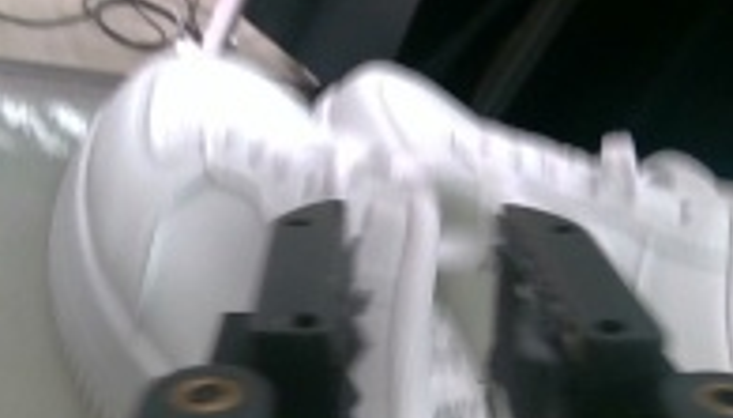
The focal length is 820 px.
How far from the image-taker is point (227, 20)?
1.989 meters

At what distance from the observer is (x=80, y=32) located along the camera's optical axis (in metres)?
2.004

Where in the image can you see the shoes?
[174, 231]

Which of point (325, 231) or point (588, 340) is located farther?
point (325, 231)

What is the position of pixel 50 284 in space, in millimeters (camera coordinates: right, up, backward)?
(-90, -22, -233)

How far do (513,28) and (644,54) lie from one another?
26.7 cm

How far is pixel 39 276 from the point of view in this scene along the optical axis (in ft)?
0.790

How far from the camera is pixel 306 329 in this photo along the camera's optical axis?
84mm

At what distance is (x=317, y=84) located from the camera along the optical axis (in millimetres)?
2204

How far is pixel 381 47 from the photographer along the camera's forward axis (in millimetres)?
1842

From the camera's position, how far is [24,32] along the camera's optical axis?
189.2cm

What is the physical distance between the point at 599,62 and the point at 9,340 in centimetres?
144.9

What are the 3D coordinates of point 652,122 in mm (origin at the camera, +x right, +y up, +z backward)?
(512, 153, -1477)

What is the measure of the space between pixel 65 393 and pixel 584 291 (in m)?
0.166

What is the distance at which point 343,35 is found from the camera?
1.945 metres

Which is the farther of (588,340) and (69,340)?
(69,340)

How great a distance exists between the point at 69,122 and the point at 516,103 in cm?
134.1
